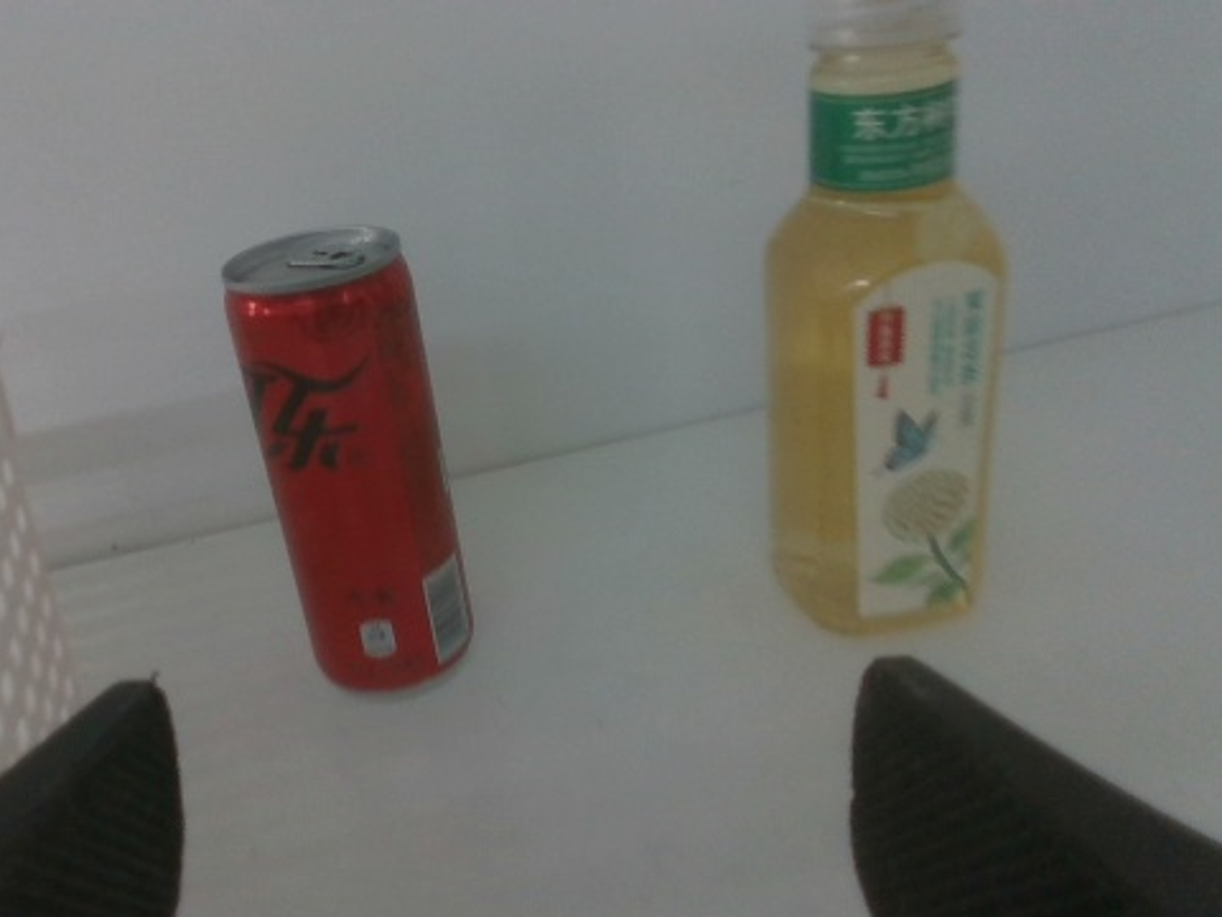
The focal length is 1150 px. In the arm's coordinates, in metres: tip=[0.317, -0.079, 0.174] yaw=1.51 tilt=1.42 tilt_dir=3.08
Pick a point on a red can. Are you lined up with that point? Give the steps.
Red can: at (316, 284)
Where the gripper would land, going straight down: below the image
Gap right in the image ≈ -0.045 m
Gap up in the image ≈ 0.202 m
Image right, in the arm's axes = (cos(yaw), sin(yaw)) = (cos(1.51), sin(1.51)) = (0.061, 0.998)
Image up, in the arm's axes = (-sin(yaw), cos(yaw)) = (-0.998, 0.061)
Move = gap right × image right + gap up × image up = -0.045 × (0.061, 0.998) + 0.202 × (-0.998, 0.061) = (-0.204, -0.033) m
Goal = tip + move = (0.317, -0.079) + (-0.204, -0.033) = (0.113, -0.112) m
Distance to move = √((-0.204)² + (-0.033)²) = 0.207 m
Lined up (within 0.02 m)? 0.207 ≥ 0.02, so no
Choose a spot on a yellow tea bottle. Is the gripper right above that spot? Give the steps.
Yellow tea bottle: at (884, 250)
Where the gripper would land, going straight down: below the image
Gap right in the image ≈ 0.110 m
Gap up in the image ≈ 0.216 m
Image right, in the arm's axes = (cos(yaw), sin(yaw)) = (cos(1.51), sin(1.51)) = (0.061, 0.998)
Image up, in the arm's axes = (-sin(yaw), cos(yaw)) = (-0.998, 0.061)
Move = gap right × image right + gap up × image up = 0.110 × (0.061, 0.998) + 0.216 × (-0.998, 0.061) = (-0.209, 0.123) m
Goal = tip + move = (0.317, -0.079) + (-0.209, 0.123) = (0.108, 0.044) m
Distance to move = √((-0.209)² + 0.123²) = 0.243 m
Lined up (within 0.02 m)? 0.243 ≥ 0.02, so no
